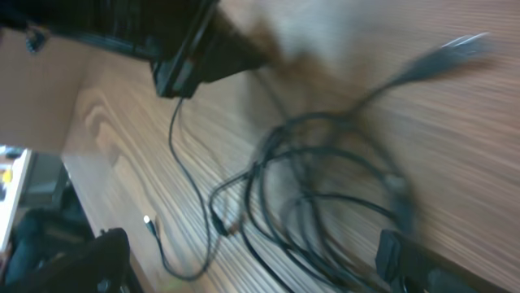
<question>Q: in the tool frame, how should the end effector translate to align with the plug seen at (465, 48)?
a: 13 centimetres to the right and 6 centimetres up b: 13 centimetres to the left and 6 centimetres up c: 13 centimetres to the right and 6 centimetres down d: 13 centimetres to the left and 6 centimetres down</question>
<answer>a</answer>
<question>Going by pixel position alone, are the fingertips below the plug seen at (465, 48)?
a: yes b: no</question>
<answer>a</answer>
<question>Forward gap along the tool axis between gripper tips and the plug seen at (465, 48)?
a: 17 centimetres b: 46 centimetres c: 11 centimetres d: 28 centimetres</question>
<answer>c</answer>
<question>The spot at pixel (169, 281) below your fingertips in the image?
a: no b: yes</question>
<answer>b</answer>
